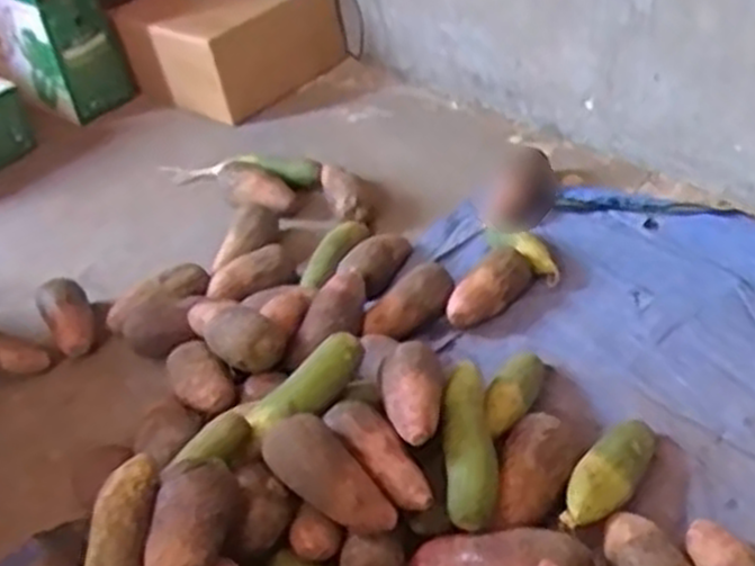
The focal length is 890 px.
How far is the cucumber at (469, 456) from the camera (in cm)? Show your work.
Opposite edges: (463, 359), (476, 532)
True size ≈ 19.3 cm
Size in pixels = √((476 − 463)² + (532 − 359)²) = 173 px
Depth = focal length × true size / size in pixels = 890 × 19.3 / 173 = 99.3 cm
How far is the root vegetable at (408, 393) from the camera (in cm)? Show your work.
Opposite edges: (399, 342), (420, 446)
True size ≈ 12.0 cm
Size in pixels = √((420 − 399)² + (446 − 342)²) = 106 px
Depth = focal length × true size / size in pixels = 890 × 12.0 / 106 = 100.8 cm
